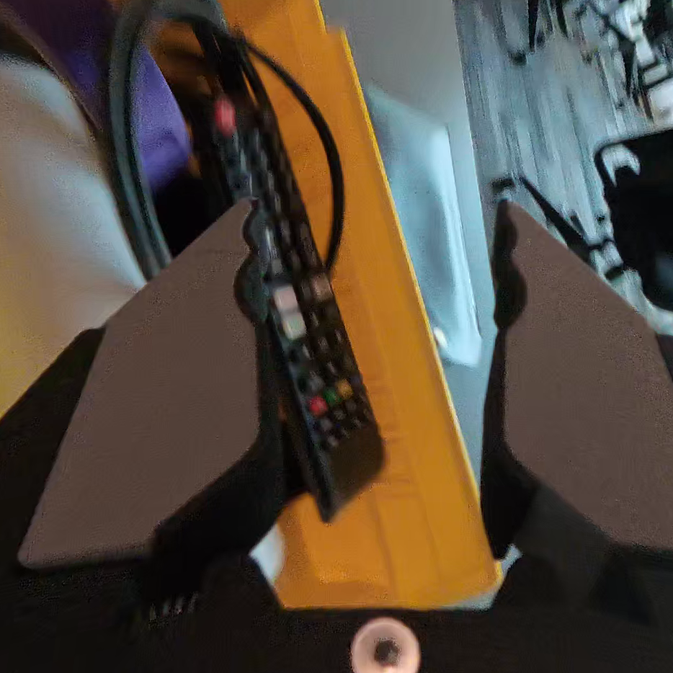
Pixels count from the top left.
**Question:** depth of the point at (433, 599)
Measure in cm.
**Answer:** about 25.9 centimeters

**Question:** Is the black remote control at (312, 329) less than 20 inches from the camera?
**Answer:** yes

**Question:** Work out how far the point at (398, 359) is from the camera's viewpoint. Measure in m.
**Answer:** about 0.253 meters

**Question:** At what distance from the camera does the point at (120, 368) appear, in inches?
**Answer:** about 3.5 inches

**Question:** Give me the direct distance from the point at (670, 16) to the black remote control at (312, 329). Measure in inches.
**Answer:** about 146.9 inches

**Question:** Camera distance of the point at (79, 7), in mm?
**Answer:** about 168 millimeters

